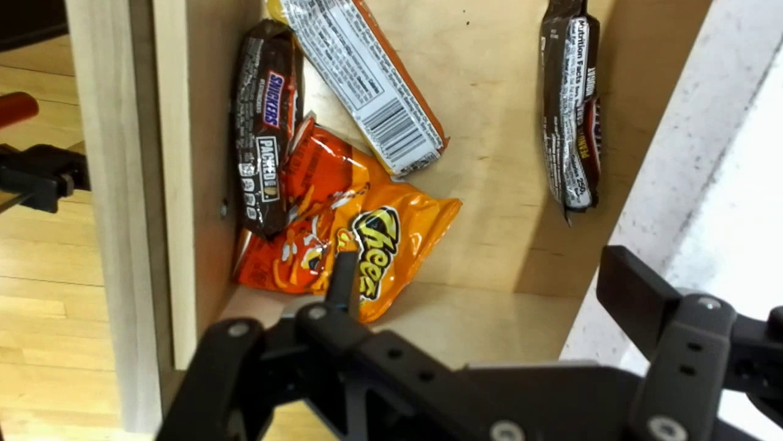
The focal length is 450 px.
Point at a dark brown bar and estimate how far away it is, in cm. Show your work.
Position in the image: (572, 110)
Edge pixels: (542, 112), (599, 111)
Size in the image = √((599 - 542)² + (112 - 111)²) = 57 px
Physical size ≈ 3.3 cm
Depth = focal length × physical size / size in the image = 450 × 3.3 / 57 = 26.1 cm
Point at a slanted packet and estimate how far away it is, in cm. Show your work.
Position in the image: (367, 86)
Edge pixels: (334, 93), (394, 49)
Size in the image = √((394 - 334)² + (93 - 49)²) = 74 px
Physical size ≈ 4.0 cm
Depth = focal length × physical size / size in the image = 450 × 4.0 / 74 = 24.3 cm
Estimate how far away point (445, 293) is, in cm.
33.3
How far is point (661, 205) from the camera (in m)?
0.162
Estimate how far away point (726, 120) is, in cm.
14.0
